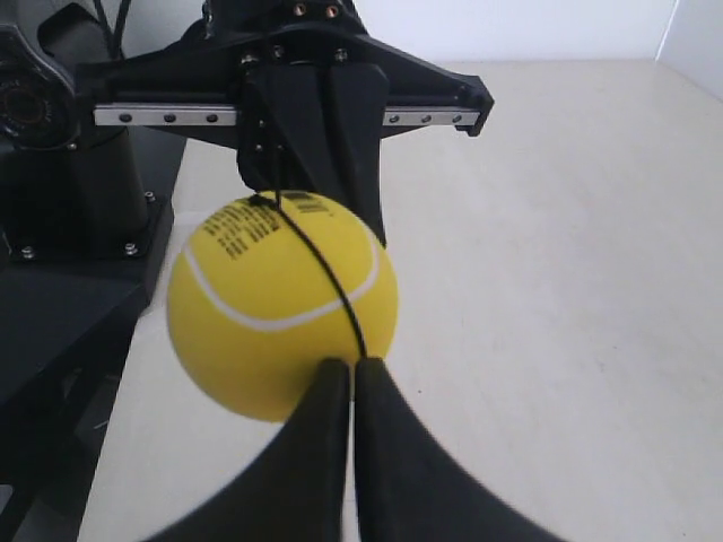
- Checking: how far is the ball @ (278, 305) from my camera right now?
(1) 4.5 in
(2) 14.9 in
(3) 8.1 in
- 1
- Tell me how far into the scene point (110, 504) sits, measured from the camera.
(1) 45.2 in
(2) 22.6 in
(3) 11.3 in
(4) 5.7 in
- 3
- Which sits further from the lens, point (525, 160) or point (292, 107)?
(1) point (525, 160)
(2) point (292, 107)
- 1
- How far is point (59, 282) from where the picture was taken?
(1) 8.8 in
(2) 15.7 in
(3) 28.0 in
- 2
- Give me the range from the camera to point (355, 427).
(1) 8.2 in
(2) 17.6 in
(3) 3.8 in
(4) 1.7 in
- 3
